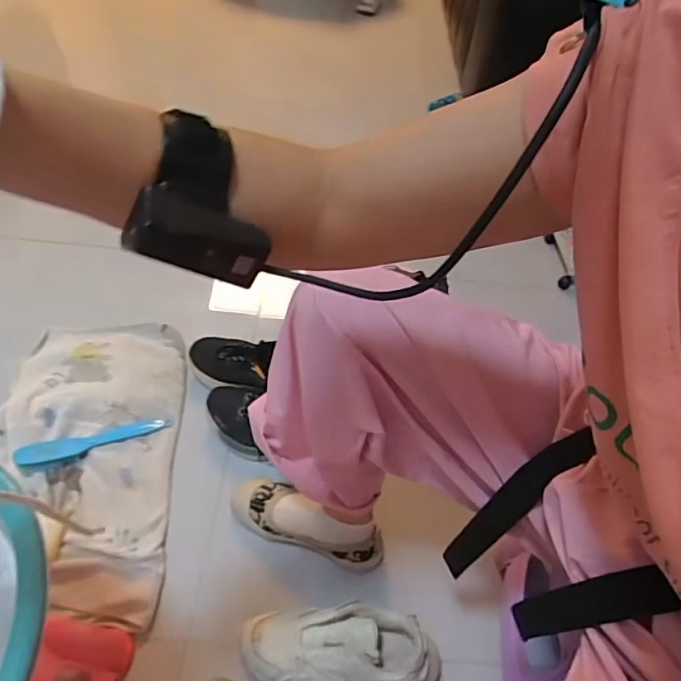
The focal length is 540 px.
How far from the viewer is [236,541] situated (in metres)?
0.81

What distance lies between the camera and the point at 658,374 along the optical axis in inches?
9.19

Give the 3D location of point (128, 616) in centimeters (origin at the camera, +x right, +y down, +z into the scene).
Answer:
(-28.6, 37.2, 73.0)

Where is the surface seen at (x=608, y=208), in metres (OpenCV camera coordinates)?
(0.116, -0.057, 0.234)

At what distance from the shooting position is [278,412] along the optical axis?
64.3 centimetres

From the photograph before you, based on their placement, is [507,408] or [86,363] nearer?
[507,408]

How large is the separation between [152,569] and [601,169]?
76.9 centimetres

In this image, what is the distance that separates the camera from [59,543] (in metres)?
0.78

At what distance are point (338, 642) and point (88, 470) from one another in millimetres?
471

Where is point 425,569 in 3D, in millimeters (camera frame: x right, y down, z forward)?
(125, 336, 791)

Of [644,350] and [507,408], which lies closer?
[644,350]

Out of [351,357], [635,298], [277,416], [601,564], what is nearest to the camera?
[635,298]

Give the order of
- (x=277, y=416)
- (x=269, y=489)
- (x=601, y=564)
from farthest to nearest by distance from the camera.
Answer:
(x=269, y=489) → (x=277, y=416) → (x=601, y=564)

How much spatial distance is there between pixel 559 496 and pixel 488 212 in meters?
0.30

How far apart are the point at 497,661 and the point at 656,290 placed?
685mm

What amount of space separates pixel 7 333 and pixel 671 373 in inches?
42.47

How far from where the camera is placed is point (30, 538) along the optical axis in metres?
0.43

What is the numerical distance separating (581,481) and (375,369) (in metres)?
0.20

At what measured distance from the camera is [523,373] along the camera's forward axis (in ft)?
1.71

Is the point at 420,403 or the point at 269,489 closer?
the point at 420,403

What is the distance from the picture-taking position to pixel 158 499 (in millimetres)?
862

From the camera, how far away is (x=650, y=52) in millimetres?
208

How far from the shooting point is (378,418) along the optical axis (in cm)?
52.2
